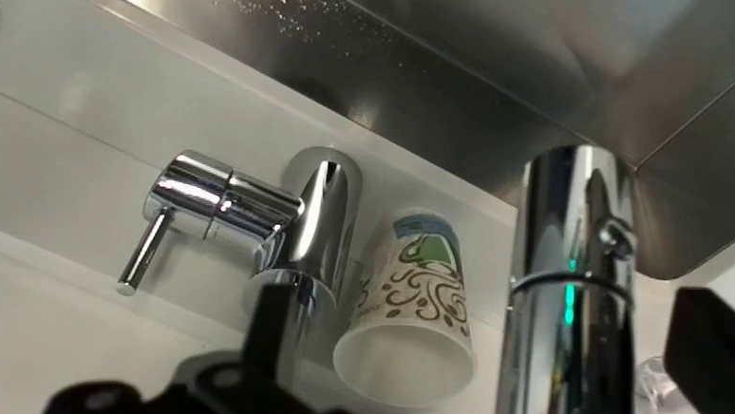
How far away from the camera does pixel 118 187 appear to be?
0.460 m

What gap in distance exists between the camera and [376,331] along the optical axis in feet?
1.376

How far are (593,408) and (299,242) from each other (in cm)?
28.3

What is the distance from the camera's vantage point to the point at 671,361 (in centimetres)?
15.9

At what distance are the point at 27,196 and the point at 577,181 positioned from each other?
36.0 centimetres

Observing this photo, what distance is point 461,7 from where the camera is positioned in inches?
23.16

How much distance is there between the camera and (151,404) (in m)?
0.112

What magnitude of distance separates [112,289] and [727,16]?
51.5cm

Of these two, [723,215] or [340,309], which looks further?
[723,215]

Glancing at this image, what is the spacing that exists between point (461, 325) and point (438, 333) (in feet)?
0.068

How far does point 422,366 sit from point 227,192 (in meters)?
0.162

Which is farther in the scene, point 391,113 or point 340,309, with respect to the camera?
point 391,113

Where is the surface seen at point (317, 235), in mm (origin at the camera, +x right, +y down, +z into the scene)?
(-30, 17, 416)

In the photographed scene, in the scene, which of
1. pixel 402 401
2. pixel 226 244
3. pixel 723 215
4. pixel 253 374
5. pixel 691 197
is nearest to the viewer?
pixel 253 374

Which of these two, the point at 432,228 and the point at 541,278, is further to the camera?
the point at 432,228

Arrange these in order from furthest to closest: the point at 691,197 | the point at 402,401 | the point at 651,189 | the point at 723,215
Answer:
the point at 651,189, the point at 691,197, the point at 723,215, the point at 402,401

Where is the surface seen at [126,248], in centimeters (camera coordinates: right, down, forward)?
(-15.1, 2.6, 43.4)

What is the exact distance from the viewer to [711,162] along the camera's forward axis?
0.599m

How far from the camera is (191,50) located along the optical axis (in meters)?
0.431

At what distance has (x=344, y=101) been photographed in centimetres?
55.6

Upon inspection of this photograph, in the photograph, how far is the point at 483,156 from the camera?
1.938ft

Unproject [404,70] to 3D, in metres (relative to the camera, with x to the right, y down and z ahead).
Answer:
(0.031, -0.115, 0.594)
